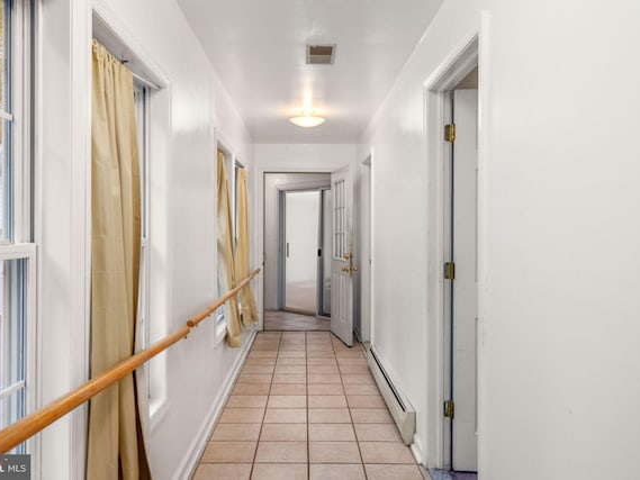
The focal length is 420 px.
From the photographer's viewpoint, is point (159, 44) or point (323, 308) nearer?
point (159, 44)

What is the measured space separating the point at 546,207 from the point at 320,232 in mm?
5693

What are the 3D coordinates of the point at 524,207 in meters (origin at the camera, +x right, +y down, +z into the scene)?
(0.65, -0.10, 1.35)

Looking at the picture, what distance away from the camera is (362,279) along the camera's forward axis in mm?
5335

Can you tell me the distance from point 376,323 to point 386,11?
9.34 ft

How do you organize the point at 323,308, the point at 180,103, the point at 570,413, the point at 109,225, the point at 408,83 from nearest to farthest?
the point at 570,413, the point at 109,225, the point at 180,103, the point at 408,83, the point at 323,308

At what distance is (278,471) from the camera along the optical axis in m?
2.35

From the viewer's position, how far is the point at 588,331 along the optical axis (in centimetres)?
104

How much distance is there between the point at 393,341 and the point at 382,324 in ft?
1.49

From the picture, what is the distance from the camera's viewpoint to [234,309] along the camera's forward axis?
144 inches

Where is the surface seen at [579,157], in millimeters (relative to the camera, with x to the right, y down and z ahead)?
(653, -206, 1069)

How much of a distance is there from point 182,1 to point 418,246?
1839mm

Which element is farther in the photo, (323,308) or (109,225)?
(323,308)

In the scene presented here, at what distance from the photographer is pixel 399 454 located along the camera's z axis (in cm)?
255

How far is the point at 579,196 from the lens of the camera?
3.51 ft

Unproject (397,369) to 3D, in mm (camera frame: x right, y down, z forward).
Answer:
(595, 994, 3243)

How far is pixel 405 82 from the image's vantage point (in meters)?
2.97

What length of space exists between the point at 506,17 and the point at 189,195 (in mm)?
1728

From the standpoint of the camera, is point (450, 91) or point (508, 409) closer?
point (508, 409)

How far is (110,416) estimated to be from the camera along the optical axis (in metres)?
1.33

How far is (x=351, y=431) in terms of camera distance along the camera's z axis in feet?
9.34

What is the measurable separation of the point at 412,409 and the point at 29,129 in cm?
249

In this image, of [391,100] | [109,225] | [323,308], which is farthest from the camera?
[323,308]
